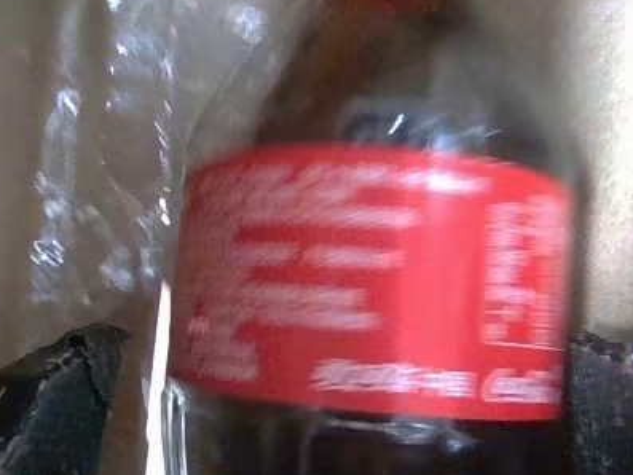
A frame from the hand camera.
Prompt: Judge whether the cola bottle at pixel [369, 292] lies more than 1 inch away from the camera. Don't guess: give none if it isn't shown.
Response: yes

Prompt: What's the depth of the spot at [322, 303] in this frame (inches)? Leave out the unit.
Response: 2.9

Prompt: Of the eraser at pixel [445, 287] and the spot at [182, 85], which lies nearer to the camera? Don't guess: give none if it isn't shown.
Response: none

